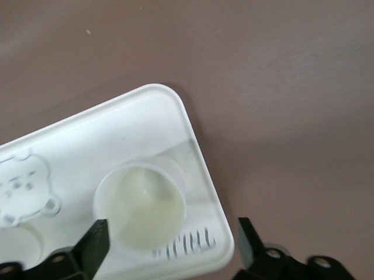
Projected onto the approach axis, the distance from the fingertips to the cup near x=139, y=207 comes to 0.089 m.
